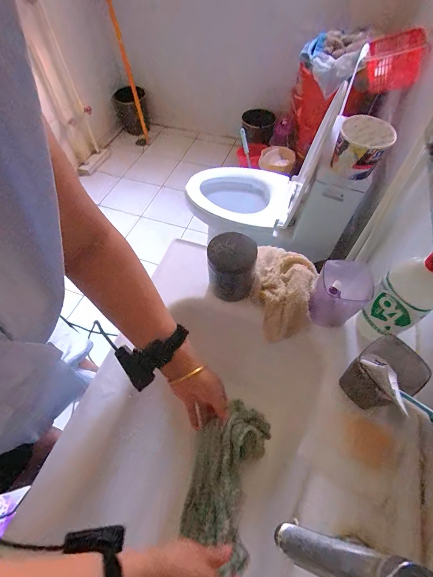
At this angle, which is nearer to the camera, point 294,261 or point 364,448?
point 364,448

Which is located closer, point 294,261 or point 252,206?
point 294,261

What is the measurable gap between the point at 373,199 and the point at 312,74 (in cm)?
91.7

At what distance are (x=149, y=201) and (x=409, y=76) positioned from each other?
1.521 metres

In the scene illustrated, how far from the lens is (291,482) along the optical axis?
1.602 feet

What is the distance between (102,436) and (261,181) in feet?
3.925

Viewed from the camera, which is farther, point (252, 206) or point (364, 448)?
point (252, 206)

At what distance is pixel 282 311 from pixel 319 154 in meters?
0.831

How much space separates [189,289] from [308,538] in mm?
479

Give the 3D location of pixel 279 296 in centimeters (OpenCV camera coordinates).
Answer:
(10.8, 1.3, 49.3)

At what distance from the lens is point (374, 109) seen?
1304mm

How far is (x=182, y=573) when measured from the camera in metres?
0.343

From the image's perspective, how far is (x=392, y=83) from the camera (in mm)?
973

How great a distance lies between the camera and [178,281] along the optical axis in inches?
26.07

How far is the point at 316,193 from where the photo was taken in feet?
3.139

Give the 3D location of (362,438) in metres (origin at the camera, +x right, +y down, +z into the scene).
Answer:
(0.226, 0.233, 0.443)

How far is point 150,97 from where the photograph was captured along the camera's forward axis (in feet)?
7.646

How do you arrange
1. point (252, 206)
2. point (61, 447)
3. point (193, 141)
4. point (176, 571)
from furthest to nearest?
point (193, 141) → point (252, 206) → point (61, 447) → point (176, 571)

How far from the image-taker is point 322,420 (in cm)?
48.6

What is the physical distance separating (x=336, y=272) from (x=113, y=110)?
238.2 cm

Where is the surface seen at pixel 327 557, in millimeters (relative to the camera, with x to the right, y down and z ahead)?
(101, 245, 260)

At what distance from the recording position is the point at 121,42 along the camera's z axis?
213.1 centimetres

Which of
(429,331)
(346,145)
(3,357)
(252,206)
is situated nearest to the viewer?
(3,357)
